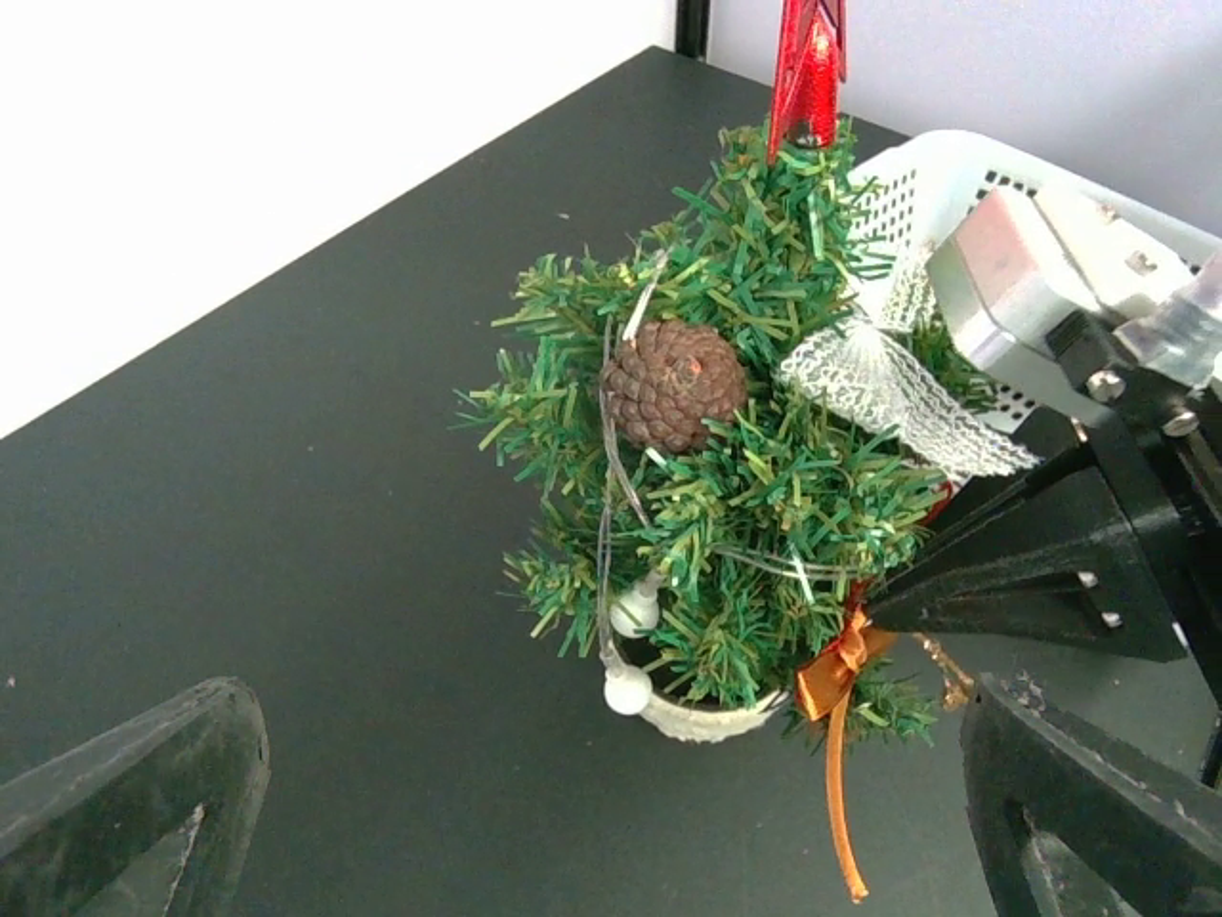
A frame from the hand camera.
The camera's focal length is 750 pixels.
[request] is the pine cone over 0.73 inches wide
[reply] Yep
[request] Roughly how far is the pine cone at pixel [676, 377] from the white bulb at pixel [625, 688] in the actual scene?
[reply] 4.1 inches
[request] Tell me the width of the white bulb at pixel [625, 688] in the real world.
[reply] 0.6 inches
[request] which is deeper the white bulb at pixel [625, 688] or the pine cone
[reply] The white bulb
